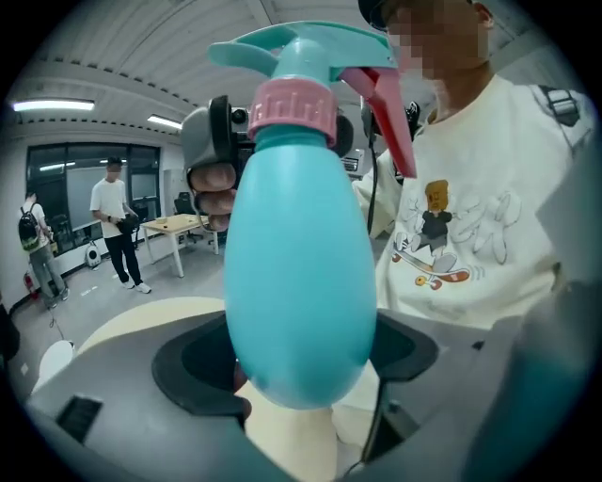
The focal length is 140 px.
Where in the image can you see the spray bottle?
(302, 264)

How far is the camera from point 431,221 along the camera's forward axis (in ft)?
0.61

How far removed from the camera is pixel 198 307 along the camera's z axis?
57.4cm
